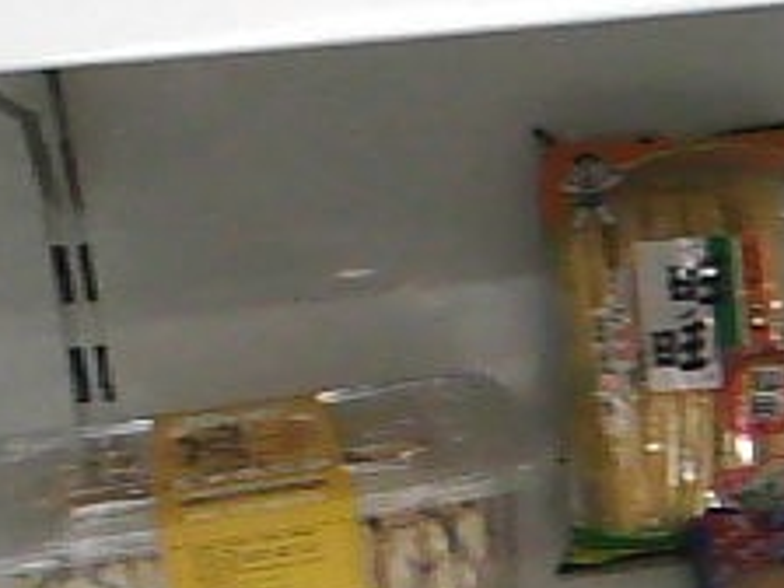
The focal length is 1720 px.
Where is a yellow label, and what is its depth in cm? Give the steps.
Pixel: (260, 530)
Edges: (164, 572), (361, 541)
Apparent size = √((361 - 164)² + (572 - 541)²) = 199 px
True size ≈ 7.1 cm
Distance = focal length · true size / apparent size = 1720 · 7.1 / 199 = 61.4 cm
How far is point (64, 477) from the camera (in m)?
0.69
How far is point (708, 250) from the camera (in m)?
0.79
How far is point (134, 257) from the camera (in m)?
0.81
